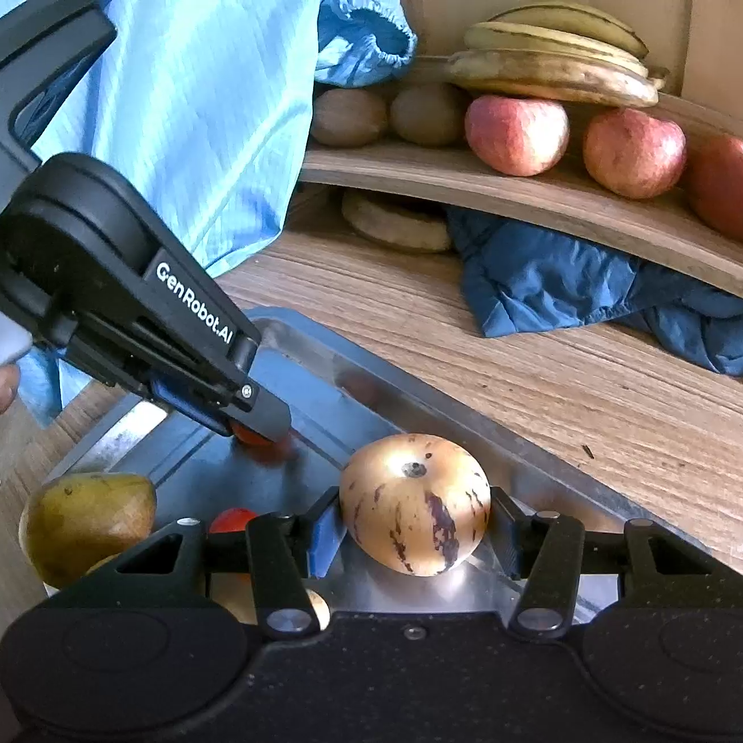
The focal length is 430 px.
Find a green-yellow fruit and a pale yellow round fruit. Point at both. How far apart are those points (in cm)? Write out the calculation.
Green-yellow fruit: pixel (82, 519), depth ≈ 12.4 cm
Pale yellow round fruit: pixel (415, 496), depth ≈ 11.7 cm
Gap across the image ≈ 13.0 cm
Depth gap = 12.4 - 11.7 = 0.7 cm
Straight-line distance = √(gap across the image² + depth gap²) = √(13.0² + 0.7²) = 13.0 cm
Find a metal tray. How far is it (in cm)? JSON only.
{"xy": [348, 398], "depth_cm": 21.2}
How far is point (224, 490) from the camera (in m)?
0.183
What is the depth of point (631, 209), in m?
0.212
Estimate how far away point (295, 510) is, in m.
0.177
